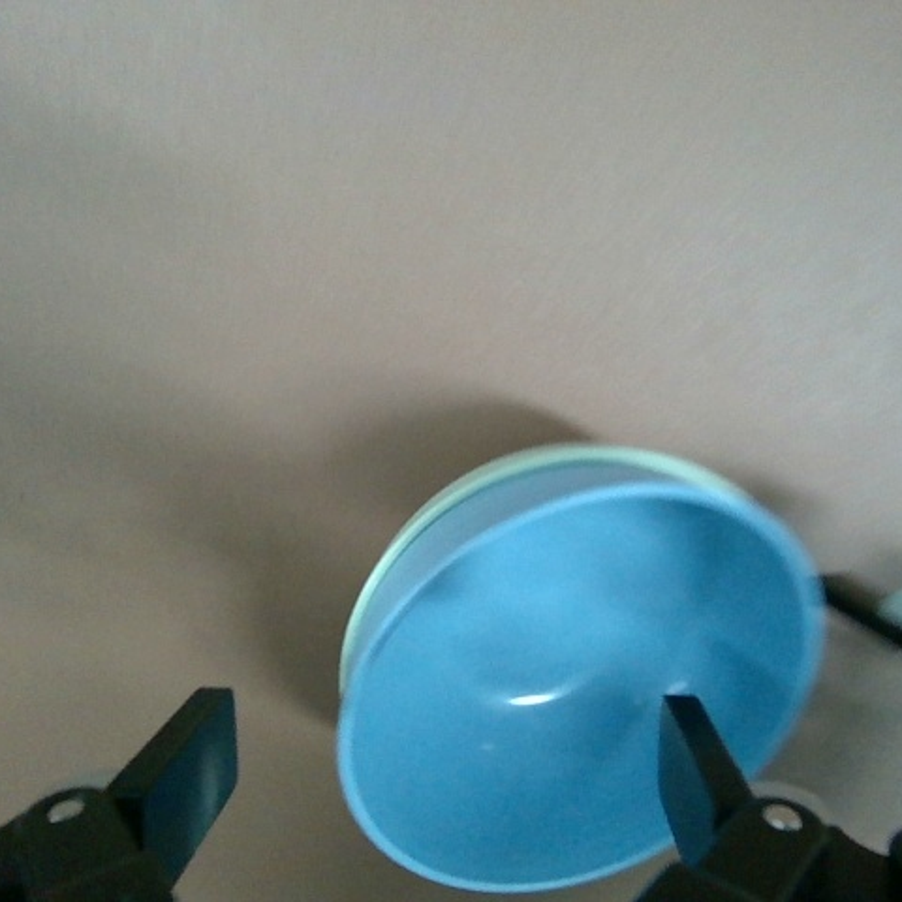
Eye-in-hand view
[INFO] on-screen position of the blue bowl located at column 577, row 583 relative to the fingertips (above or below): above
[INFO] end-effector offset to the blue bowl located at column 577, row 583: 4 centimeters to the right, 1 centimeter up and 8 centimeters forward
